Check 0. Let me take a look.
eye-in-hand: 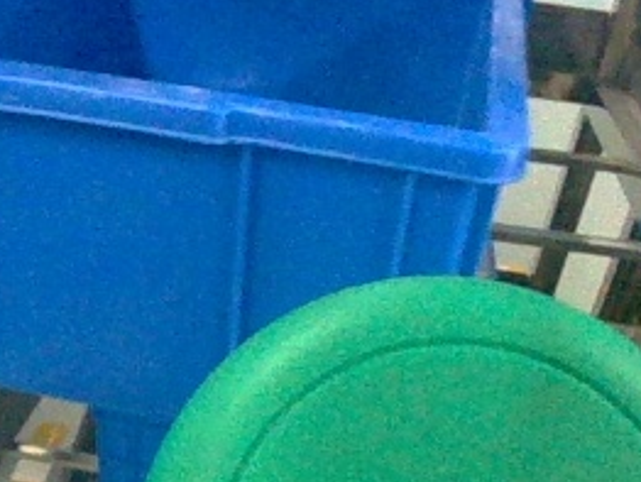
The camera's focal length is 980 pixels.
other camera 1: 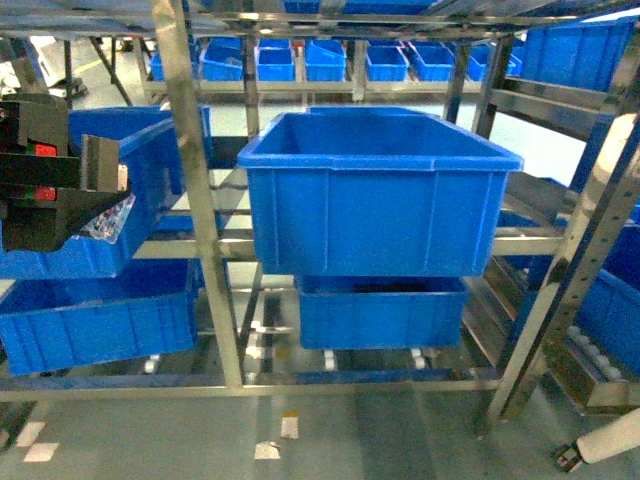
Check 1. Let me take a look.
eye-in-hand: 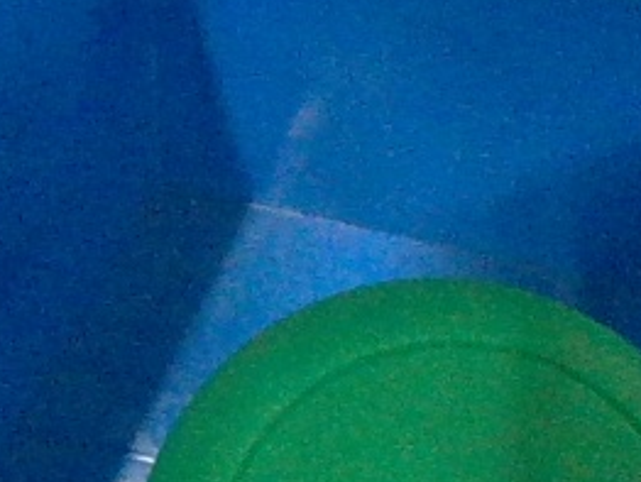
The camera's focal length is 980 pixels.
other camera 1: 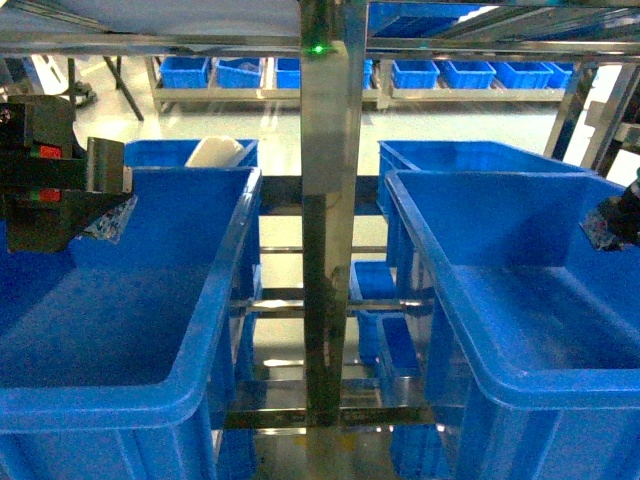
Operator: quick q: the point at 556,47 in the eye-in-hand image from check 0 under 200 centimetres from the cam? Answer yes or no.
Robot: Yes.
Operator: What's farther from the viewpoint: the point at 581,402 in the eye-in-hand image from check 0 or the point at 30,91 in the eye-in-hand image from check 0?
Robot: The point at 30,91 in the eye-in-hand image from check 0.
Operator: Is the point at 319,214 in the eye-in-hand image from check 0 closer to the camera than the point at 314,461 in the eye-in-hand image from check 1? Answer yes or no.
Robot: No.
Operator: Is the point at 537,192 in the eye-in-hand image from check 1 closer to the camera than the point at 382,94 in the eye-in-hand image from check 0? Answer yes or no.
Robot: Yes.
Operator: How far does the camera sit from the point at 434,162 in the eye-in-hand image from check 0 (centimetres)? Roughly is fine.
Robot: 38 centimetres.
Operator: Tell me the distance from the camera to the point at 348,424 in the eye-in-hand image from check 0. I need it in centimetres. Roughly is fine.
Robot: 6 centimetres.
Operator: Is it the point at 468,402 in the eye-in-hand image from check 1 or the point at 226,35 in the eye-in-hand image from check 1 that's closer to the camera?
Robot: The point at 468,402 in the eye-in-hand image from check 1.
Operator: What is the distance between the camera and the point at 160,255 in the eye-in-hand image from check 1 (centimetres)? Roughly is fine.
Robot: 43 centimetres.
